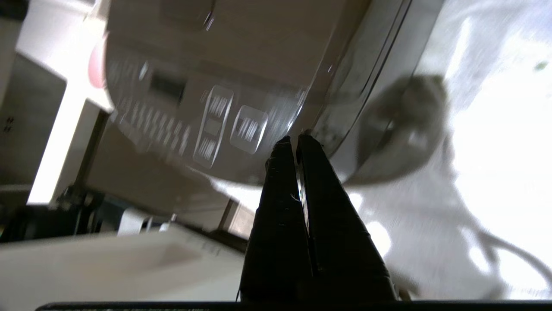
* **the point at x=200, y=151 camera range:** 0.195 m
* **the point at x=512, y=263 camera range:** 0.256 m
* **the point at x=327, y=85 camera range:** 0.146 m
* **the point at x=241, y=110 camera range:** 0.174 m
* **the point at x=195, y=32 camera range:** 0.187 m
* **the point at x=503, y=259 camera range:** 0.259 m
